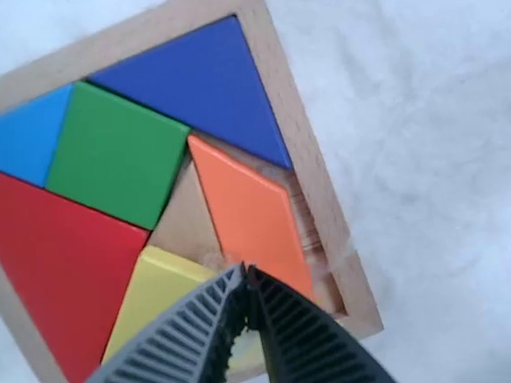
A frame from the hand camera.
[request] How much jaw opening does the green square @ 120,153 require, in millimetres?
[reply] 37 mm.
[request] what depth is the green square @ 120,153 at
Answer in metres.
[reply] 0.124 m.
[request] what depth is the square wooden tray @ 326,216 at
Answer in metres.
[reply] 0.133 m.
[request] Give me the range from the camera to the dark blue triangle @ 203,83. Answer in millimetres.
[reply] 122 mm.
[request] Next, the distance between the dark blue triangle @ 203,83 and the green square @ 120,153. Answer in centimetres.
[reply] 3.4 cm.
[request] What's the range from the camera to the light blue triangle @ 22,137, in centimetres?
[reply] 12.3 cm.
